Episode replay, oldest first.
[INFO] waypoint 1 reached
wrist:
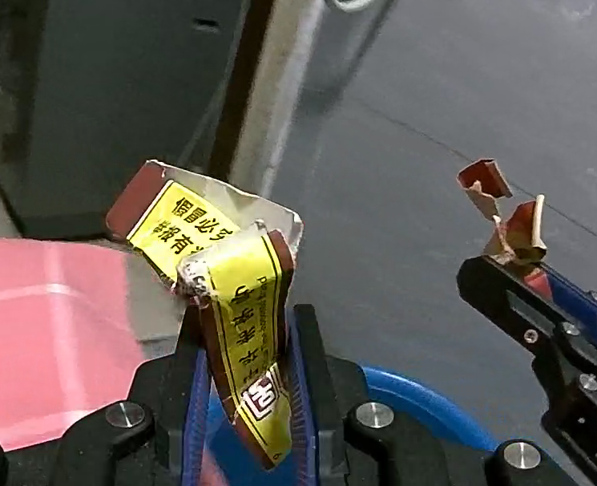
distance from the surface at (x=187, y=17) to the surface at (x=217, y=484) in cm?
106.7 centimeters
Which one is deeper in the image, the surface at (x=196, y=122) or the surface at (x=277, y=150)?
the surface at (x=196, y=122)
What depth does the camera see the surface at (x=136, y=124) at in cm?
109.8 centimeters
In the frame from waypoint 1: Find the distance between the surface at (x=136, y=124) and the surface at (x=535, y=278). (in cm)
108.2 centimeters
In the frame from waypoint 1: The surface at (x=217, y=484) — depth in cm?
21.1 centimeters
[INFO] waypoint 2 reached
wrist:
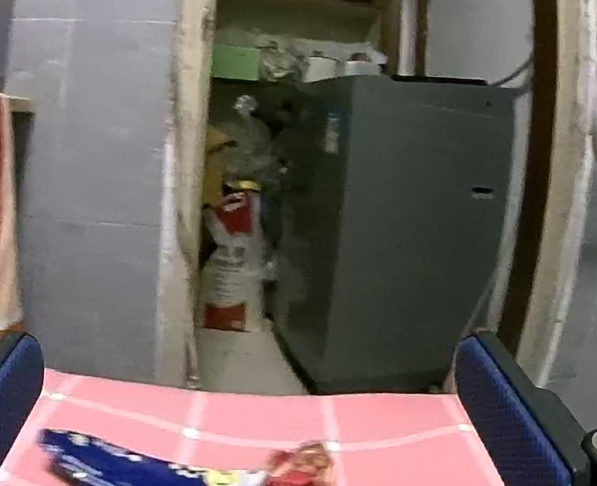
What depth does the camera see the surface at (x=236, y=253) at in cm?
165.2 centimeters
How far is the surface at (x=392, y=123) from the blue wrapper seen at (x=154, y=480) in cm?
98.4 centimeters
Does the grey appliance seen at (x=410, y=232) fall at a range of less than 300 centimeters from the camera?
yes
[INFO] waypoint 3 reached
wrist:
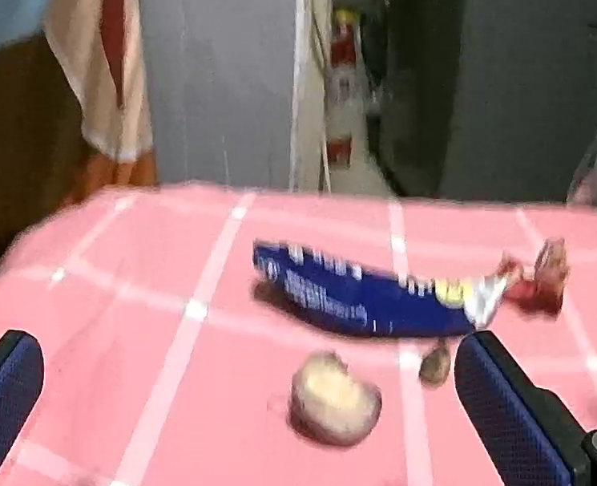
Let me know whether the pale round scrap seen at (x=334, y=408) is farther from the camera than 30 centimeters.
no
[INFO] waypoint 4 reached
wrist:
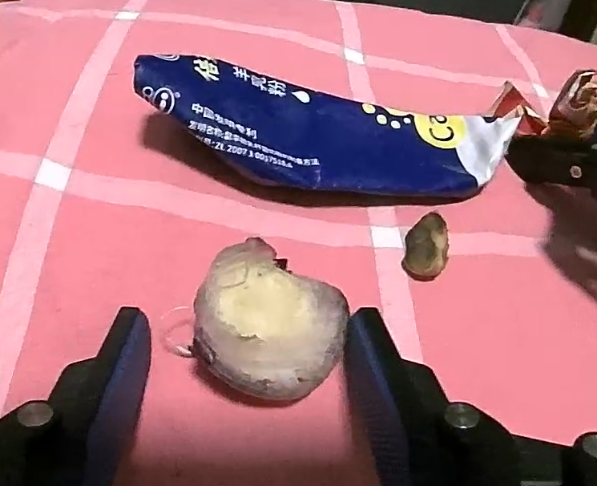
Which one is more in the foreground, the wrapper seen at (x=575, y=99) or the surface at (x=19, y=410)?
the surface at (x=19, y=410)
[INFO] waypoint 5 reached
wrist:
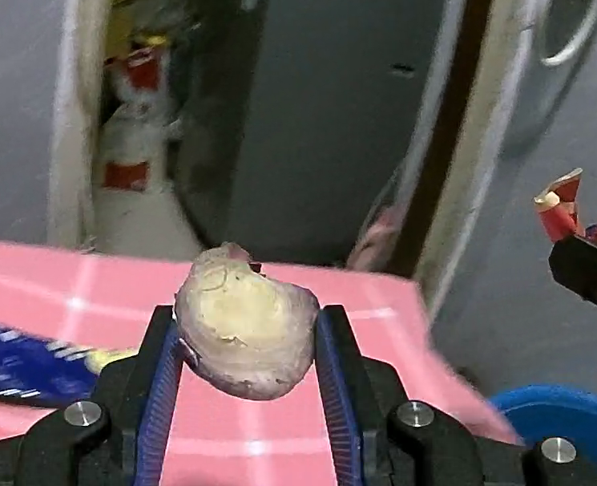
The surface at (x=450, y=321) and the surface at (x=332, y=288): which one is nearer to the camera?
the surface at (x=332, y=288)
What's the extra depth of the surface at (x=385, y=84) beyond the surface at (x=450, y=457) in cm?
109.9 centimeters
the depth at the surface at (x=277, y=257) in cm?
130.4 centimeters
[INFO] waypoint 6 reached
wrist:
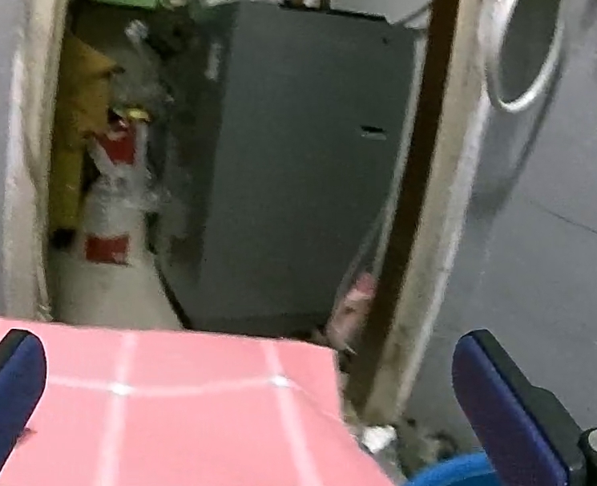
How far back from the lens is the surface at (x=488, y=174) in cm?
87.7 centimeters
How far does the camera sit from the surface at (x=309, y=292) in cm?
128.9 centimeters
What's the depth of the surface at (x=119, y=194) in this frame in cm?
152.5 centimeters
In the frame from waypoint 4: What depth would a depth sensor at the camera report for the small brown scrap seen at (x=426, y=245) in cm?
15.2 centimeters
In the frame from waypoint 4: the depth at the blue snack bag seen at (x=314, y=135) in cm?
16.1 centimeters
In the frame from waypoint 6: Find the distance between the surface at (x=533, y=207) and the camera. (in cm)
83.1 centimeters
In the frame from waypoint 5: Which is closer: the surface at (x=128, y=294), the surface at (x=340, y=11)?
the surface at (x=128, y=294)
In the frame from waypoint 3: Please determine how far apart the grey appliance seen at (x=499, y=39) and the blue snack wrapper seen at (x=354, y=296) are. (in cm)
95.9 centimeters
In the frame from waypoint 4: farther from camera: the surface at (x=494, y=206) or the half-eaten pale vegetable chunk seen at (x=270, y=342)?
the surface at (x=494, y=206)
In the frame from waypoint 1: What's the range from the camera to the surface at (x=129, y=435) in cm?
7.3 centimeters
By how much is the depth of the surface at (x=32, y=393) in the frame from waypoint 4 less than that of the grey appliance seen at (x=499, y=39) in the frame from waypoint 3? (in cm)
87.2 centimeters
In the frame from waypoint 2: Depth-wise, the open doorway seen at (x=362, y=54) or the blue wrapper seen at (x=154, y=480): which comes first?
the blue wrapper
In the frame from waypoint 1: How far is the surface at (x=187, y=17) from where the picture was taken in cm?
103.8 centimeters
